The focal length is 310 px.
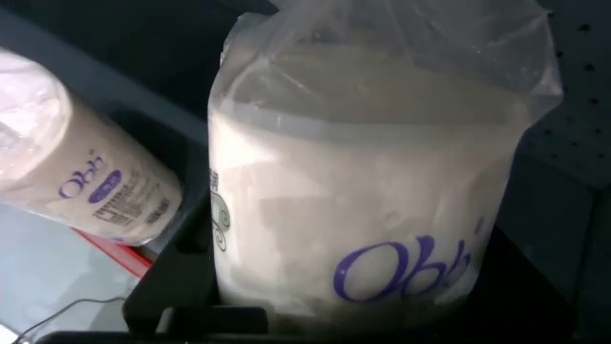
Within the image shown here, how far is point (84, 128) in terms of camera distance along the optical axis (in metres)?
0.169

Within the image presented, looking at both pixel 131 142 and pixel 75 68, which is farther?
pixel 75 68

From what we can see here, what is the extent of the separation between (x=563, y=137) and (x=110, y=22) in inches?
21.90

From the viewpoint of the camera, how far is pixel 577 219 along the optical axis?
30.7 centimetres

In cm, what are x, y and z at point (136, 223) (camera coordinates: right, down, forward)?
(-13.1, 3.8, 24.9)

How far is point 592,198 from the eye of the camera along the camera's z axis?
31.4 centimetres

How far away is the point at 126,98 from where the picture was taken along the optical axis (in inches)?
14.55

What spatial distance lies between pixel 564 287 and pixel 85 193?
386 millimetres

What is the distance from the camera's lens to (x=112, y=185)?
20.3 cm

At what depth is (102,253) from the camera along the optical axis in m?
0.304

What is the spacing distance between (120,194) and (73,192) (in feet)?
0.121

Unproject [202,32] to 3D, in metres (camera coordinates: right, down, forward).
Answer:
(-0.133, -0.191, 0.418)

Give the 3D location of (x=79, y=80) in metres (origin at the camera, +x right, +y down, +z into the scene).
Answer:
(-0.270, -0.115, 0.381)

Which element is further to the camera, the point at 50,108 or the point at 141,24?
the point at 141,24

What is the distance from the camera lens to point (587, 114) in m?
0.276

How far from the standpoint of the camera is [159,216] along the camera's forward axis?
27.2cm

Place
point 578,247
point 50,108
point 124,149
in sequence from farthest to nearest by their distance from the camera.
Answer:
point 578,247
point 124,149
point 50,108

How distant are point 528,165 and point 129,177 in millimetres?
376

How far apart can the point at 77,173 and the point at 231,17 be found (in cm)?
31.9

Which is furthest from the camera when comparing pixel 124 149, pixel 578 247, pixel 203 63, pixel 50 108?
pixel 203 63

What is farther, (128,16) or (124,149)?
(128,16)

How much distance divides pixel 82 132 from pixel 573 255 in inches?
15.86

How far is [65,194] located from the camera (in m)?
0.175
